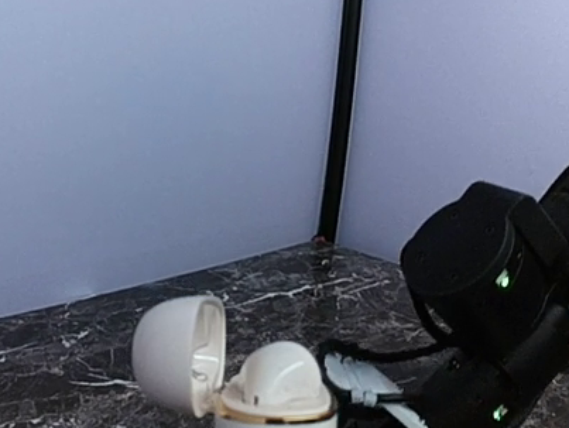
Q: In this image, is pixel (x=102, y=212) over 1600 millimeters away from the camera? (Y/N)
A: N
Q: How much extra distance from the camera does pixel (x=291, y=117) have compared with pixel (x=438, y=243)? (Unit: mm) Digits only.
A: 690
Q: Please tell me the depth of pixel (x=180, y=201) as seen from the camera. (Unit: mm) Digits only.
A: 750
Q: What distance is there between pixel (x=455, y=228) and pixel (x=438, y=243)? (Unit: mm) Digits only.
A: 11
